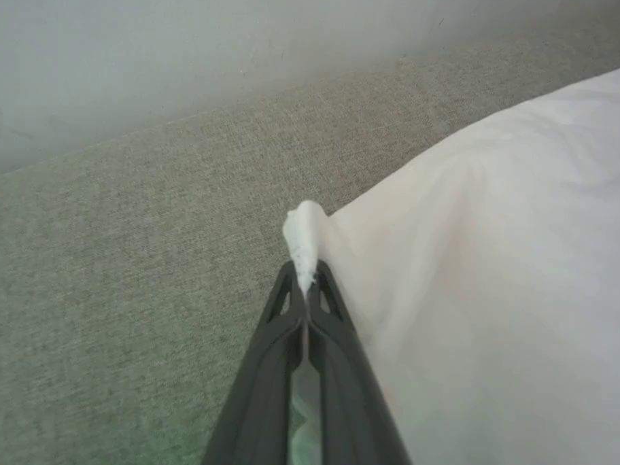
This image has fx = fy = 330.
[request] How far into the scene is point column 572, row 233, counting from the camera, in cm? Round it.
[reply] 12 cm.
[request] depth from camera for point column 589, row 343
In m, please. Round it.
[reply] 0.10 m.
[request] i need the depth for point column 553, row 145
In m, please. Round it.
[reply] 0.15 m.
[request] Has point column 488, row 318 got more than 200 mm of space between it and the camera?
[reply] No.
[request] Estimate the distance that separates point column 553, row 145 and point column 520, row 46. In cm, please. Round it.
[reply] 8 cm.
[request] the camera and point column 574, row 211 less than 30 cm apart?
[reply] Yes.
